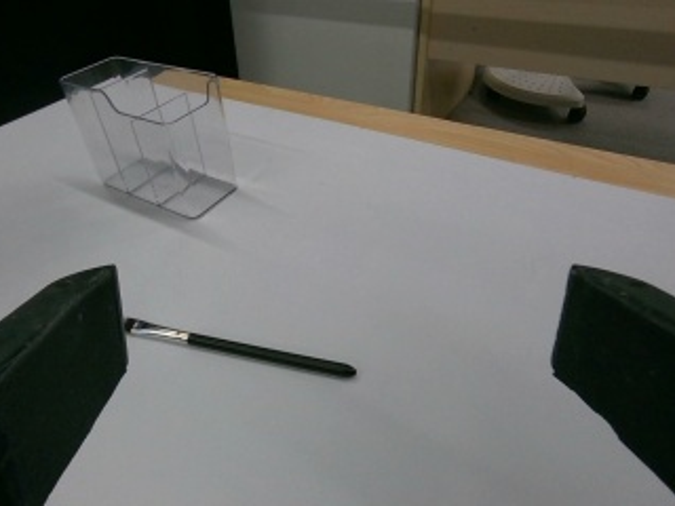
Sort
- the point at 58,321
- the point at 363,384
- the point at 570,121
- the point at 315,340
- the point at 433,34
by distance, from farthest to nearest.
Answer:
the point at 570,121
the point at 433,34
the point at 315,340
the point at 363,384
the point at 58,321

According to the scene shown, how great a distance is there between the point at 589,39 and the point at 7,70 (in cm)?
142.4

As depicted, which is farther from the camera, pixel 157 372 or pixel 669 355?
pixel 157 372

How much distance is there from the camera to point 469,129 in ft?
1.67

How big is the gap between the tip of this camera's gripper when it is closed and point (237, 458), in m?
0.15

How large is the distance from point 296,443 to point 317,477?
1.9cm

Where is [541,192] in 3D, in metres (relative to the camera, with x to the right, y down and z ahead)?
(0.162, -0.048, 0.382)

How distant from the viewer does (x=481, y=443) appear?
0.739 feet

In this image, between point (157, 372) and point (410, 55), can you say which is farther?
point (410, 55)

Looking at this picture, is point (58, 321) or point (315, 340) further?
point (315, 340)

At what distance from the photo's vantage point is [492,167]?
0.41 metres

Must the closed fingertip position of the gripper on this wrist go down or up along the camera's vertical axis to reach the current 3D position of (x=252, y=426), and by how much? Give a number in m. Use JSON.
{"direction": "down", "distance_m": 0.083}

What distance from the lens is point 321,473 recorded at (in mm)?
214

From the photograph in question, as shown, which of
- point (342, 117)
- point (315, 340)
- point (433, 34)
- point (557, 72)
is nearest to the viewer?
point (315, 340)

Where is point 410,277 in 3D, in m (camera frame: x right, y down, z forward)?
(0.048, 0.016, 0.312)

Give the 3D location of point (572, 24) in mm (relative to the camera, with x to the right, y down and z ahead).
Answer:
(605, -593, 1238)

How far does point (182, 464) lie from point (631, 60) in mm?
1424

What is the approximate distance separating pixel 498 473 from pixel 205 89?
0.32 metres

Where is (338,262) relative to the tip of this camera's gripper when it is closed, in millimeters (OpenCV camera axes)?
(1, 0, 212)

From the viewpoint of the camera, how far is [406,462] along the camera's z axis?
21.8cm

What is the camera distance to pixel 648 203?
0.37 metres

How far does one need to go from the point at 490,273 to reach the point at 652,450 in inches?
9.58

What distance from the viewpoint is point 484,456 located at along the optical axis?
0.22 meters

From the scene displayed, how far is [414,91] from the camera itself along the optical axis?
1546 millimetres

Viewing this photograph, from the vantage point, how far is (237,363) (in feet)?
0.85

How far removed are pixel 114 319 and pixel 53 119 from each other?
22.83 inches

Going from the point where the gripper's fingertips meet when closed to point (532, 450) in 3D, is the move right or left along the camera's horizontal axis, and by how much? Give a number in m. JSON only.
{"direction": "right", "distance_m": 0.092}
